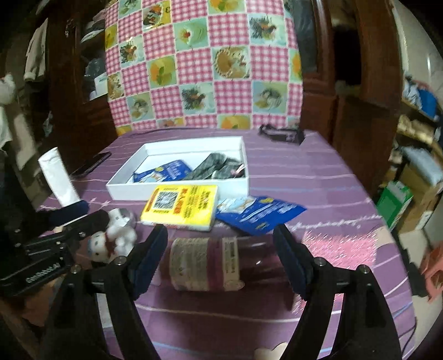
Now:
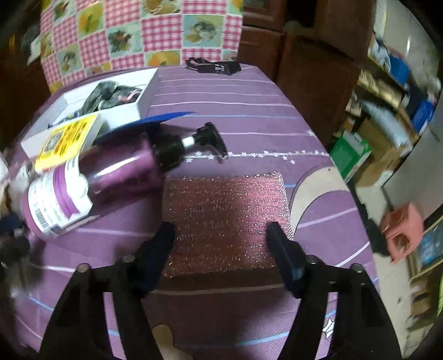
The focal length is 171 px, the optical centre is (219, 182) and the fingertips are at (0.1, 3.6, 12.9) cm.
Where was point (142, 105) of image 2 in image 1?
[248, 180]
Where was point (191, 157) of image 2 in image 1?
[294, 227]
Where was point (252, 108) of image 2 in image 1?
[324, 181]
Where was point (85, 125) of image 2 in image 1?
[208, 195]
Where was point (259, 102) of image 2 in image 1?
[329, 174]
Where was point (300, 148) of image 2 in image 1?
[363, 214]
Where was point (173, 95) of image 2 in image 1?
[260, 166]
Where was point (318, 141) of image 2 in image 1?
[374, 205]
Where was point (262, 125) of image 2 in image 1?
[334, 197]
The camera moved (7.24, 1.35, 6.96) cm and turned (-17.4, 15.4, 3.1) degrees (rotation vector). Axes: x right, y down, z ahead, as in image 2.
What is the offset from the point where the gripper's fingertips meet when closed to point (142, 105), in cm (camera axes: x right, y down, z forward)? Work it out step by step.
Match in image 1: (248, 180)
Lens distortion: too large to triangulate
Estimated depth ≈ 19.9 cm
Right of the camera ≈ -10.6 cm
Down from the camera ≈ -10.6 cm
From the fingertips = (right, down, depth) − fingertips = (-10.6, -10.6, 19.9) − (0.1, 3.6, 12.9) = (-10.7, -14.2, 7.0) cm
If I closed now, would that point be between the fingertips? no
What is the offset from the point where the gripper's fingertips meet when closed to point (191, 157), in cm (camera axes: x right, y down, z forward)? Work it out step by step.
Match in image 1: (294, 227)
Lens distortion: too large to triangulate
Estimated depth ≈ 17.5 cm
Right of the camera = (x − centre x) × depth ÷ focal length = (191 − 219) × 17.5 ÷ 171 = -2.9 cm
Down from the camera = (y − centre y) × depth ÷ focal length = (157 − 182) × 17.5 ÷ 171 = -2.6 cm
From the fingertips = (right, down, depth) − fingertips = (-2.9, -2.6, 17.5) − (0.1, 3.6, 12.9) = (-3.0, -6.2, 4.6) cm
If I closed now, would that point be between the fingertips? no
